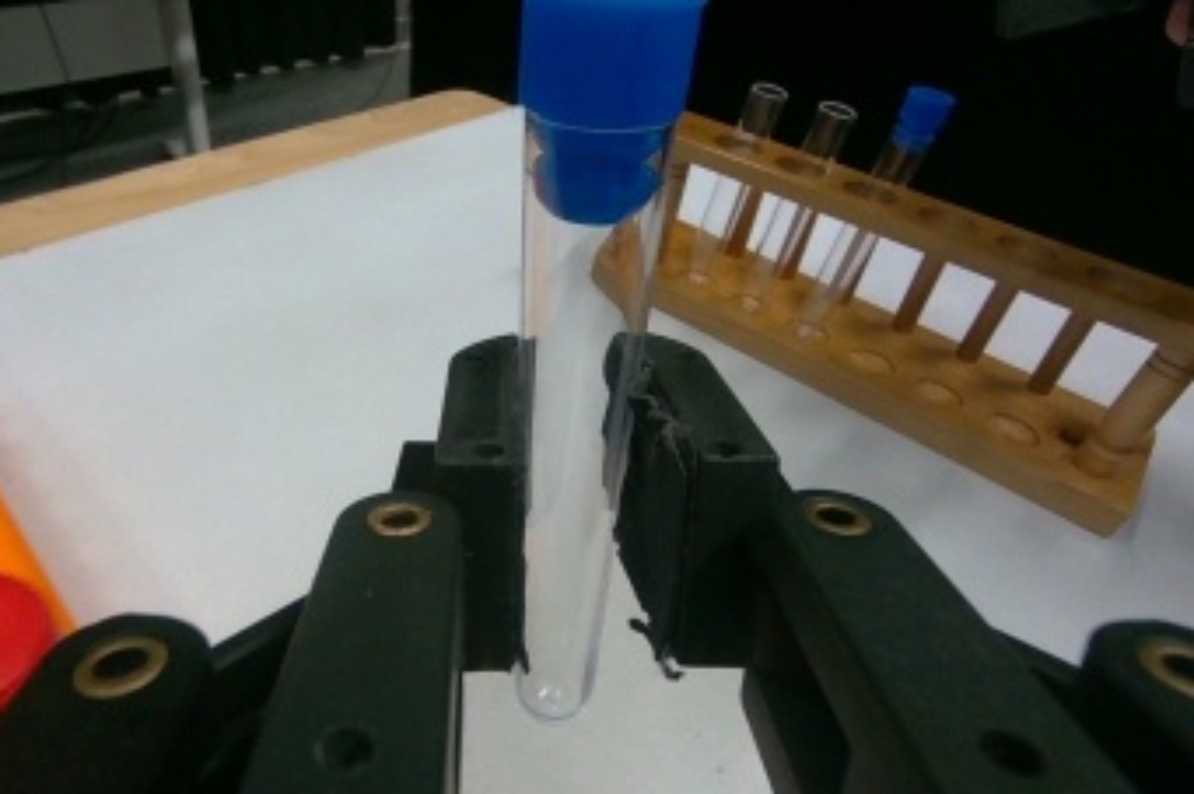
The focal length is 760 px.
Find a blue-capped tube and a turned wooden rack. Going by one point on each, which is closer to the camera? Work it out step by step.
Blue-capped tube: at (611, 26), depth ≈ 5.5 cm
Turned wooden rack: at (1059, 445), depth ≈ 30.5 cm
Depths: 5.5 < 30.5
Answer: blue-capped tube
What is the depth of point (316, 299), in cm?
36.1
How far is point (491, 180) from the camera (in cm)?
48.0
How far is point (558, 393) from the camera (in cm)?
7.6
